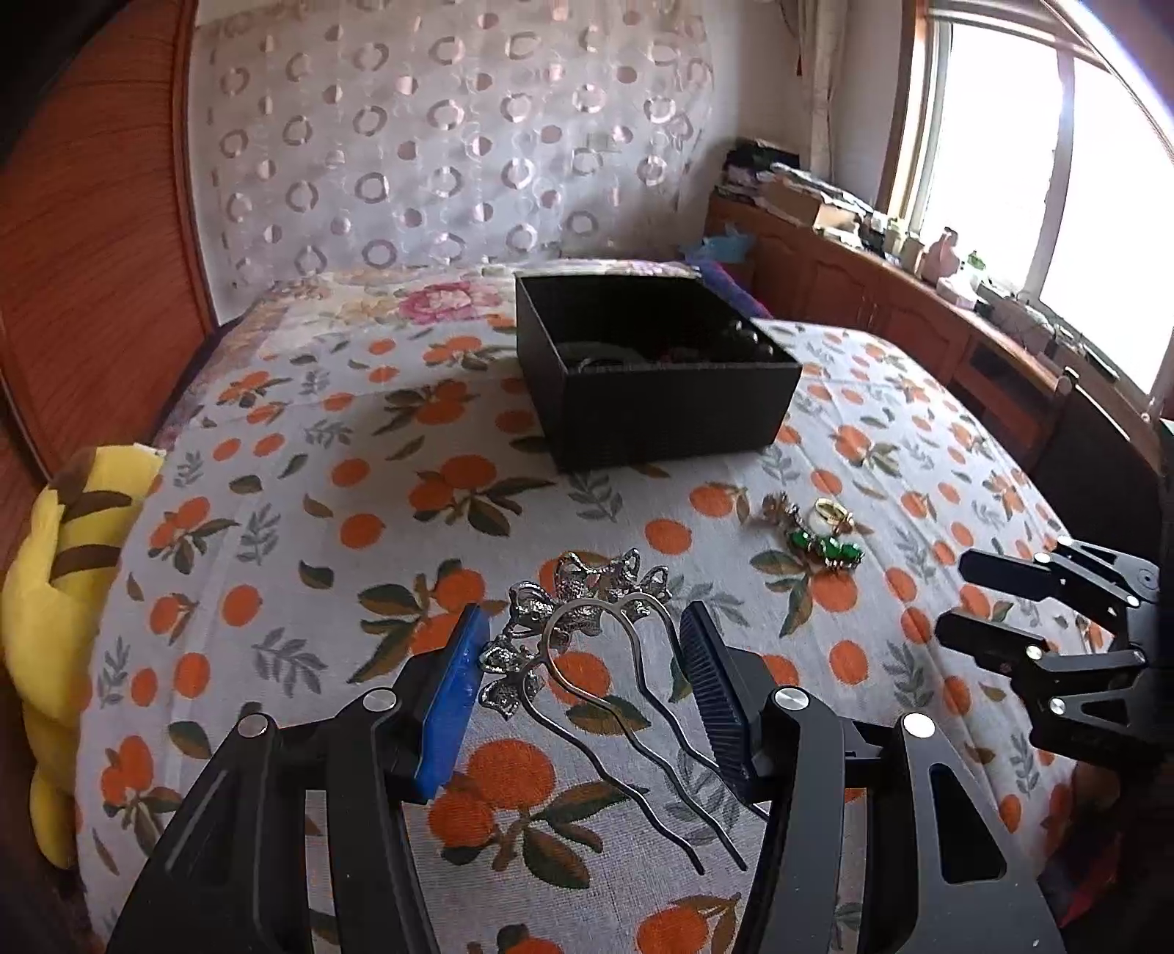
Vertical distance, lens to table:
15 centimeters
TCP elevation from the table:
3 centimeters
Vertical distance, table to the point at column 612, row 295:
4 centimeters
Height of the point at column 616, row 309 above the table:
3 centimeters
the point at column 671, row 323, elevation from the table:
3 centimeters
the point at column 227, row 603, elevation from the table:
0 centimeters
